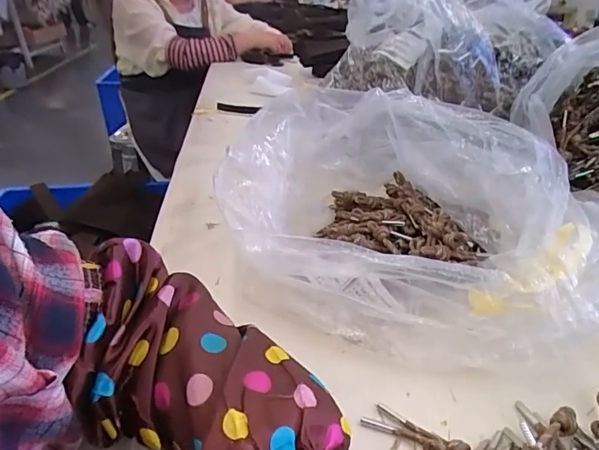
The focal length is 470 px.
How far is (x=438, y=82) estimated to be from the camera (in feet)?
2.23

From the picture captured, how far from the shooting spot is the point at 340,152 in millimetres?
563

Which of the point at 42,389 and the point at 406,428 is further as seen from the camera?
the point at 406,428

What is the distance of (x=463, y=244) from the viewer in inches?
18.05

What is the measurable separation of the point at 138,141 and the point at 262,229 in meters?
1.63

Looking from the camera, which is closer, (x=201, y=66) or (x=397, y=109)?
(x=397, y=109)

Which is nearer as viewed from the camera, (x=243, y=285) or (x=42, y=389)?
(x=42, y=389)

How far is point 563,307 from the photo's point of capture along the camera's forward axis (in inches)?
13.26

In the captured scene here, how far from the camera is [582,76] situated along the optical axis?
67.1cm

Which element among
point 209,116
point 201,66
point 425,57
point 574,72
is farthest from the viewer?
point 201,66

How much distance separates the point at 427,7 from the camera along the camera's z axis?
0.68m

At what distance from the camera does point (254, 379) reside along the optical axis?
0.874 feet

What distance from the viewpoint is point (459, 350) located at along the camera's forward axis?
0.37 meters

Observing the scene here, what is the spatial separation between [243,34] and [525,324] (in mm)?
1754

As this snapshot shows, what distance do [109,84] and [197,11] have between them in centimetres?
65.2

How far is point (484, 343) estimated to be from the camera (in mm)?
367

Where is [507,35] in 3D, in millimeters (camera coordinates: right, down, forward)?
(308, -280, 672)

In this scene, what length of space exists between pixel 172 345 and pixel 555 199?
34.8 cm

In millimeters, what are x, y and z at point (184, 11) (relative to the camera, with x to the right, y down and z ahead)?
(-472, -885, 1987)

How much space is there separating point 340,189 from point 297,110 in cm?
11.2

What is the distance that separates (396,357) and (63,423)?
0.25m

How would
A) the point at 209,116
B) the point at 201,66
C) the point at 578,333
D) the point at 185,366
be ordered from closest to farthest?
the point at 185,366 < the point at 578,333 < the point at 209,116 < the point at 201,66

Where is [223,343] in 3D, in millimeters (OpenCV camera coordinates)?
(-49, 76, 303)
